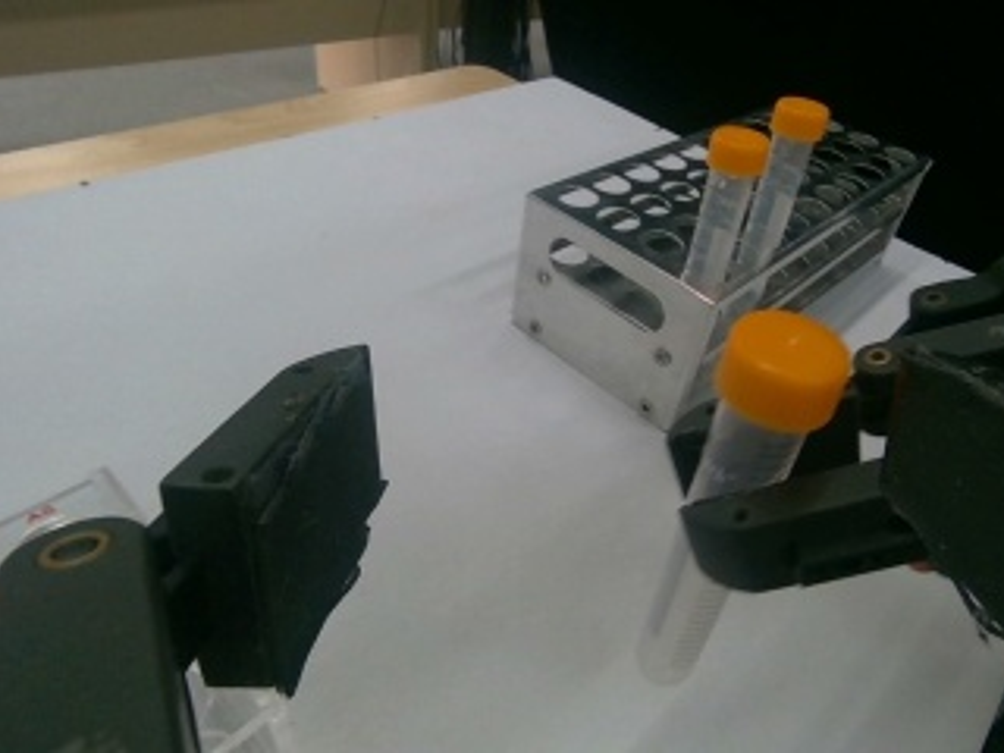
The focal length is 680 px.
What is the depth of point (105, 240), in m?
0.353
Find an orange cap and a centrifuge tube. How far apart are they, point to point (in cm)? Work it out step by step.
Orange cap: pixel (779, 378), depth ~ 11.2 cm
Centrifuge tube: pixel (738, 149), depth ~ 23.7 cm
Difference across the image ~ 8.4 cm
Depth difference = 23.7 - 11.2 = 12.5 cm
Distance = sqrt(difference across the image**2 + depth difference**2) = sqrt(8.4**2 + 12.5**2) = 15.1 cm
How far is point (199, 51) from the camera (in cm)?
142.3
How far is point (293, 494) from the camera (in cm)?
7.4
